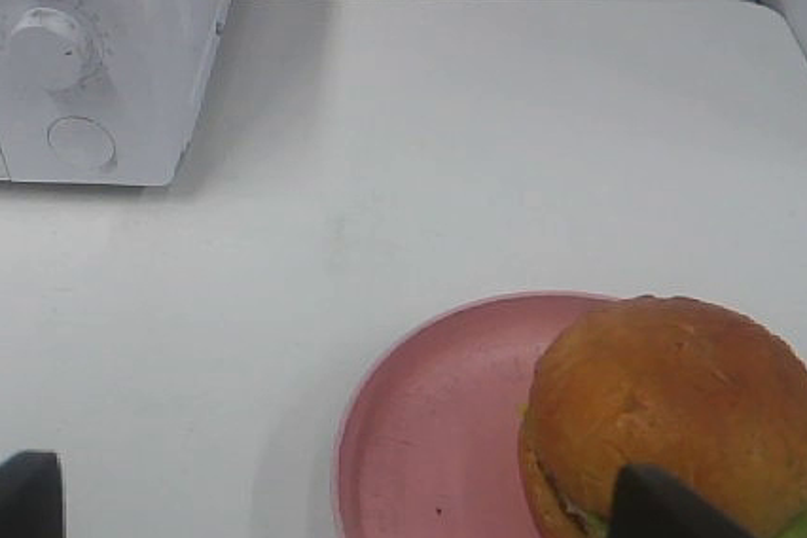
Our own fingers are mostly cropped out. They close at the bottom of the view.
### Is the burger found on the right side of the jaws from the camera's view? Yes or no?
Yes

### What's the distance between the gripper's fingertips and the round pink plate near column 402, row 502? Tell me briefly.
About 29 cm.

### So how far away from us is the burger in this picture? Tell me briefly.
Roughly 32 cm from the viewpoint.

